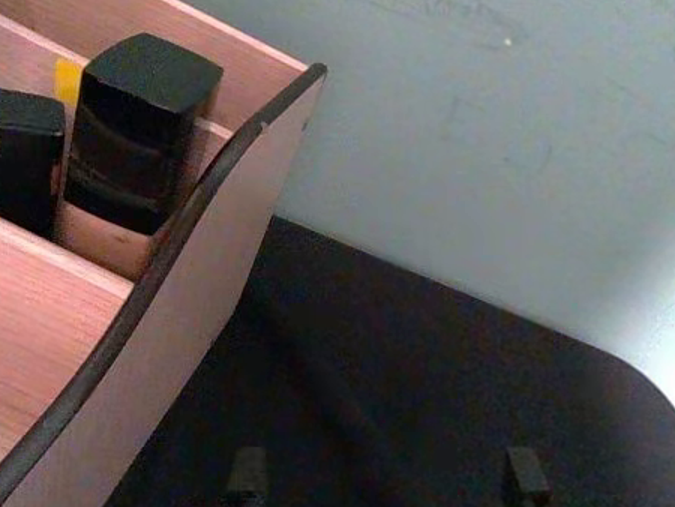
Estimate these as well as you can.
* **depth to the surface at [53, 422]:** 124 millimeters
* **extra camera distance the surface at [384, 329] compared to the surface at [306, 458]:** 83 millimeters
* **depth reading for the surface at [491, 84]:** 326 millimeters
